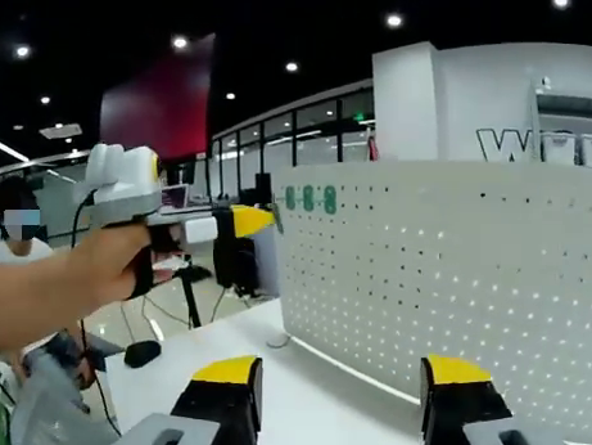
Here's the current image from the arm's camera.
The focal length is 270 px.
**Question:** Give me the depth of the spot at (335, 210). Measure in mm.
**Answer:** 418mm

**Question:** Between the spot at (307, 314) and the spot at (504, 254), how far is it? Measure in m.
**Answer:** 0.382m

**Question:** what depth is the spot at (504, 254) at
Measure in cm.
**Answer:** 22.8cm

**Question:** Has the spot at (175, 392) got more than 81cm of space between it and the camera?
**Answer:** no

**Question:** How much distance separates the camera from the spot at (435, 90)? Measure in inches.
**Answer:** 85.7in

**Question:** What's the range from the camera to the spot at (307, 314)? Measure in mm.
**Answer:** 516mm

